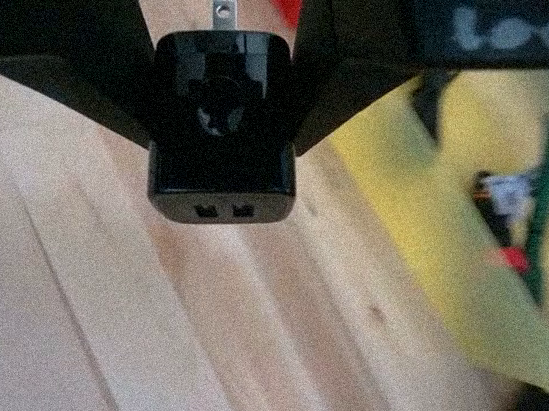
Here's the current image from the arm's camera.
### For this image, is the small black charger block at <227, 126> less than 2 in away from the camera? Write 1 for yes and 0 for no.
0

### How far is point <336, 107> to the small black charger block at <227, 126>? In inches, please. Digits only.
0.9

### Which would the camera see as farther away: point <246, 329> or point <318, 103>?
point <246, 329>

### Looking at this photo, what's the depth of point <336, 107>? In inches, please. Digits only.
3.0

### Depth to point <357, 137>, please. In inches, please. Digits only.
8.8

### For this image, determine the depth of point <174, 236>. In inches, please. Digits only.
7.4

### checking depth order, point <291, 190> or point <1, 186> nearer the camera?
point <291, 190>

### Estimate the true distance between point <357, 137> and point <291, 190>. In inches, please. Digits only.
6.3

